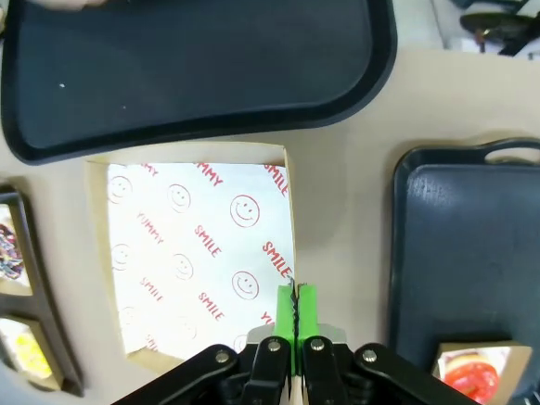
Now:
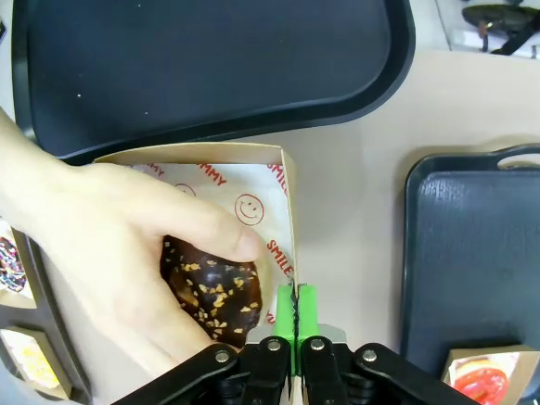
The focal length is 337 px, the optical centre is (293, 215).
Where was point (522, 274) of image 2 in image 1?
[512, 269]
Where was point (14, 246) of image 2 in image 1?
[13, 233]
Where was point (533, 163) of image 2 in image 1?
[522, 158]
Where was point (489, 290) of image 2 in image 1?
[478, 284]
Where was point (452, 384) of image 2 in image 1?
[442, 378]
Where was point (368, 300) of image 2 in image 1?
[358, 291]
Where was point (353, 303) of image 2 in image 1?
[343, 294]
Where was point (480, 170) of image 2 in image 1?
[468, 164]
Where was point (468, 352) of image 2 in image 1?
[457, 346]
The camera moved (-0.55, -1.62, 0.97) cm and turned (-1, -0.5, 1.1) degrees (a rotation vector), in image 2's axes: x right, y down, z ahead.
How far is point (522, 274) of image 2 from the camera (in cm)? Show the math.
Match in image 1: (512, 269)
Lens distortion: too large to triangulate
Estimated depth ~ 32.0 cm
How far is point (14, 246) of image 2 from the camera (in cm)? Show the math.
Match in image 1: (13, 233)
Lens distortion: too large to triangulate
Estimated depth ~ 35.9 cm
